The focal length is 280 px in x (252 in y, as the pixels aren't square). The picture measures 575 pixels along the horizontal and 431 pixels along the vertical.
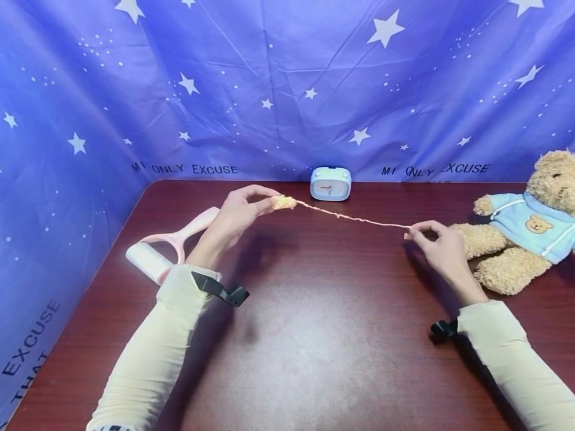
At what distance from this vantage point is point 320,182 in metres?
0.623

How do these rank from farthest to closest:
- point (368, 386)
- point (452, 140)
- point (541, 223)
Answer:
point (452, 140) > point (541, 223) > point (368, 386)

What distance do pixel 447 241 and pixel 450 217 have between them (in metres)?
0.190

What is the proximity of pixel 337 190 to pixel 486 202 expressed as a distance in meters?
0.307

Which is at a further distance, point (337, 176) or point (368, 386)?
point (337, 176)

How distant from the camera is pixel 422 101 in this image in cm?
53.0

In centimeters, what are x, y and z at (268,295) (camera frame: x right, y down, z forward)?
(-3.4, 16.3, 51.7)

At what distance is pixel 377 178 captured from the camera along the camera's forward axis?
694 mm

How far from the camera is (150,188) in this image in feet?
2.429

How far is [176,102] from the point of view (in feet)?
1.882

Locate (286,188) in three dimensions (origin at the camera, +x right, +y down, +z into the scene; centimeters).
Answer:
(-0.1, -7.7, 70.9)

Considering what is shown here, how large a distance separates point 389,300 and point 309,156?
36.4 cm

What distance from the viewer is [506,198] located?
1.697 ft

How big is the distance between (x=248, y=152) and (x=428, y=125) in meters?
0.393

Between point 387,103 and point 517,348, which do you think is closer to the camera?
point 517,348

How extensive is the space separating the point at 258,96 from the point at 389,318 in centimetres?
48.6

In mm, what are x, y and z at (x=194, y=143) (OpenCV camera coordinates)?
(-209, -182, 650)

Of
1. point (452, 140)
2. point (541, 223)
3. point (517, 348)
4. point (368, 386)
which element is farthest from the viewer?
point (452, 140)

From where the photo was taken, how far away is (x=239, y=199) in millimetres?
433

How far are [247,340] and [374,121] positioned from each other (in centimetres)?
50.1

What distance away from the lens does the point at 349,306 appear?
492 mm

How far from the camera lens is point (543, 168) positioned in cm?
48.0
